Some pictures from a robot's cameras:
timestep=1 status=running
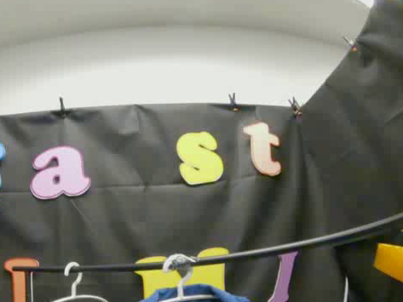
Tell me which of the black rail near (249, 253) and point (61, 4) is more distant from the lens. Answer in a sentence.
Seen from the camera, of the black rail near (249, 253) and point (61, 4) the further one is point (61, 4).

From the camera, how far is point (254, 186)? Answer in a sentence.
Point (254, 186) has a depth from the camera of 103.7 centimeters.

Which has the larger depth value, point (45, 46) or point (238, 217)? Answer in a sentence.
Between point (45, 46) and point (238, 217), the greater distance from the camera belongs to point (45, 46).

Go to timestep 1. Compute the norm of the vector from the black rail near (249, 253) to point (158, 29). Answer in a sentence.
A straight line from the black rail near (249, 253) to point (158, 29) would be 253.1 centimeters long.

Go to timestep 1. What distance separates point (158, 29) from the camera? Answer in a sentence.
Looking through the camera, point (158, 29) is about 242.7 centimeters away.

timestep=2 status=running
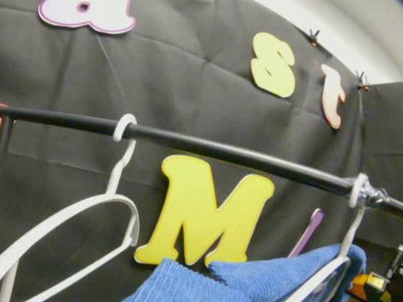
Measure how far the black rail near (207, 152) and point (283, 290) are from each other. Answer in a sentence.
Between the black rail near (207, 152) and point (283, 290), the distance is 12.5 centimeters.

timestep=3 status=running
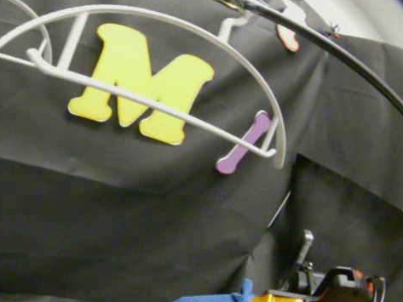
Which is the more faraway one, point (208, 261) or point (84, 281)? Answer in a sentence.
Of point (208, 261) and point (84, 281), the camera is farther from point (208, 261).

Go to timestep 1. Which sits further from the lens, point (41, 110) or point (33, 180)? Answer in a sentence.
Out of point (33, 180) and point (41, 110), the one further from the camera is point (41, 110).

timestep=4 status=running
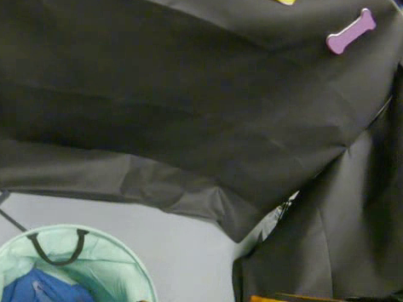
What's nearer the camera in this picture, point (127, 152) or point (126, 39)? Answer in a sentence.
Checking point (127, 152) against point (126, 39), the one with less depth is point (126, 39).

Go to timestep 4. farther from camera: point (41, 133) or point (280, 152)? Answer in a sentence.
In terms of distance to the camera, between point (41, 133) and point (280, 152) the larger belongs to point (280, 152).

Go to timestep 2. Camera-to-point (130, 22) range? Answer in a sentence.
The range from the camera to point (130, 22) is 57.2 centimeters.

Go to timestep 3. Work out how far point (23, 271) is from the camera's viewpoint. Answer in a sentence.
In camera coordinates, point (23, 271) has a depth of 62.7 centimeters.

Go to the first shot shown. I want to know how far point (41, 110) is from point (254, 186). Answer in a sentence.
The Euclidean distance from point (41, 110) to point (254, 186) measures 96.7 centimeters.

